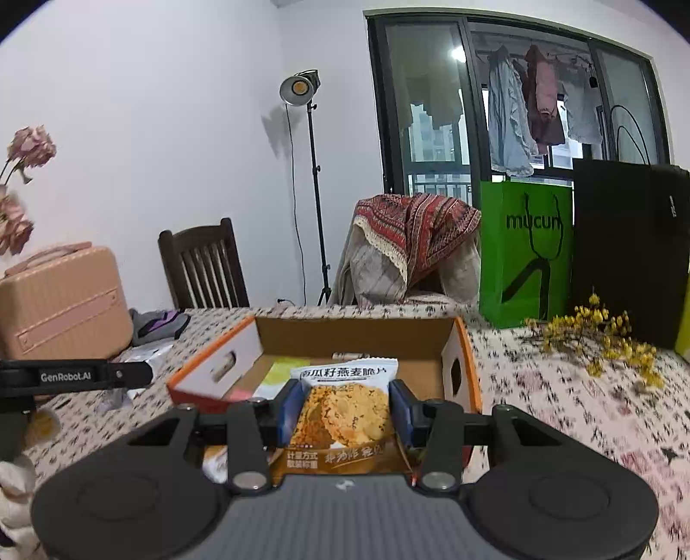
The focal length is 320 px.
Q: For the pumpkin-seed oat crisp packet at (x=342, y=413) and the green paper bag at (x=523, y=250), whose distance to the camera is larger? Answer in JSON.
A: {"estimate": "green paper bag"}
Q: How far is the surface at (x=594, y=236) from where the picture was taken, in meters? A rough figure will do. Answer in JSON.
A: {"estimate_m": 0.44}
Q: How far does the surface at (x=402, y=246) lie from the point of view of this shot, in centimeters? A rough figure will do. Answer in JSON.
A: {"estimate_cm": 113}
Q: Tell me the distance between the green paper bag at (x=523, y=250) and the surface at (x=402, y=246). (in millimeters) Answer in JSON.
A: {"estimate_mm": 652}
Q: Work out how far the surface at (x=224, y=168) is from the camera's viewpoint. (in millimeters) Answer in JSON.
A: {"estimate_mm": 1230}
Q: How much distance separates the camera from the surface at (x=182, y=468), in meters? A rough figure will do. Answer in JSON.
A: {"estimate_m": 0.06}
